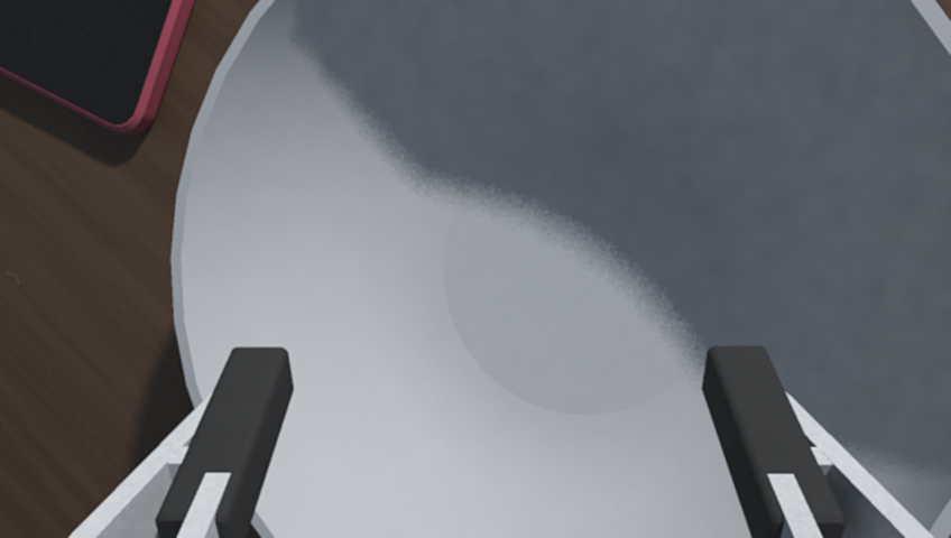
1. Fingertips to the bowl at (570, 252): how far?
9.5 cm.
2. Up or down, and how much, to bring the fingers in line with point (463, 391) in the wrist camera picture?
Down 6.7 cm.
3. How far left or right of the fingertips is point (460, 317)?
Left 0.9 cm.
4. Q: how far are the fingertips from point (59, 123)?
21.7 cm.
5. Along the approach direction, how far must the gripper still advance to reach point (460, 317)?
8.8 cm.
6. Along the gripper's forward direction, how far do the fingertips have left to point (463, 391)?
7.8 cm.
